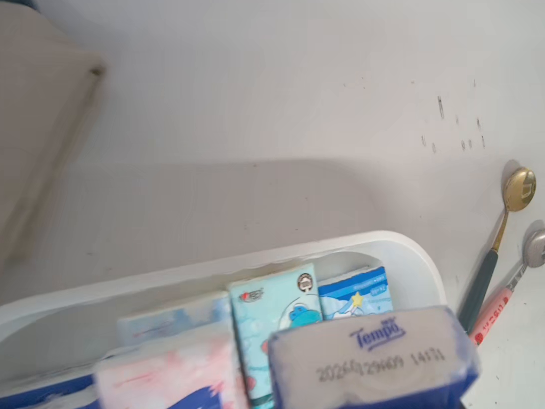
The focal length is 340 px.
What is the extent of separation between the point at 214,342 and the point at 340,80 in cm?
20.7

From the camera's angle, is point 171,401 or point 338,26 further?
point 338,26

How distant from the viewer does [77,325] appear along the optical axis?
7.99 inches

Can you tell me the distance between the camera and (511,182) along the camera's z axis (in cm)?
31.6

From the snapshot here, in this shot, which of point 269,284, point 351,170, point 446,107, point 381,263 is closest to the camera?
point 269,284

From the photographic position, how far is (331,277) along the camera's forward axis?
0.716ft

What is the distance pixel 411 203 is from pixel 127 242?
222mm

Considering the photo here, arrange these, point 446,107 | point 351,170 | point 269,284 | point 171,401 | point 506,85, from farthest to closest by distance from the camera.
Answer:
point 506,85, point 446,107, point 351,170, point 269,284, point 171,401

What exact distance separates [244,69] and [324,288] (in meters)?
0.154

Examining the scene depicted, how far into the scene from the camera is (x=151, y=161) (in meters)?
0.226

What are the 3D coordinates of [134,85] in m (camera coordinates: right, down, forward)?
(-0.080, -0.068, 0.229)

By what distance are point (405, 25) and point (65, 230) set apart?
302 millimetres

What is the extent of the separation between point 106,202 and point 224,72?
0.354ft

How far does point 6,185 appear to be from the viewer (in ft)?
0.620

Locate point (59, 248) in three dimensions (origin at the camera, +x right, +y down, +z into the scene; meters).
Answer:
(-0.108, 0.022, 0.205)

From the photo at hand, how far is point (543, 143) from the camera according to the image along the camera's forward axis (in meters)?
0.348

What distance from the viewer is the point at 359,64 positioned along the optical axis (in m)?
0.279

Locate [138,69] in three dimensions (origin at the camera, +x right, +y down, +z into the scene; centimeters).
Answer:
(-7.9, -7.8, 23.1)

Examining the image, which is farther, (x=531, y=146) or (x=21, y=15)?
(x=531, y=146)

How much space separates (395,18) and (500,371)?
33.9 cm

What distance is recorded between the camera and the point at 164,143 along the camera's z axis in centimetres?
23.0

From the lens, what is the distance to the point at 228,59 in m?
0.247

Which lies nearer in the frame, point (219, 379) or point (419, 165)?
point (219, 379)
